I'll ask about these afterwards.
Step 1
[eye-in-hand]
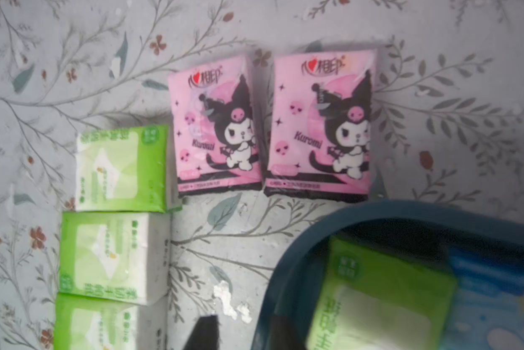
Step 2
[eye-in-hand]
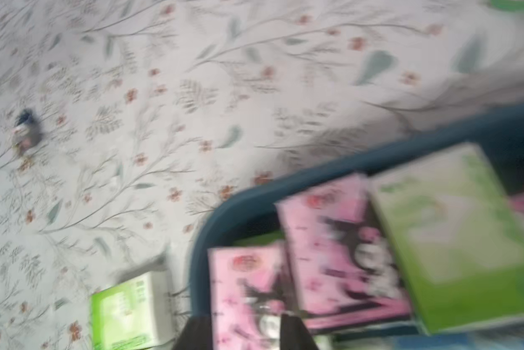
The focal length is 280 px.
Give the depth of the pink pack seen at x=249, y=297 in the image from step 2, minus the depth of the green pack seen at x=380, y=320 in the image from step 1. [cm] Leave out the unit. 4.4
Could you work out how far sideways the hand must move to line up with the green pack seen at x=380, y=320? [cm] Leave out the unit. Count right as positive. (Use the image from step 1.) 5.8
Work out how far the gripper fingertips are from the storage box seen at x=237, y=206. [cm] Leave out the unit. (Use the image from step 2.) 9.2
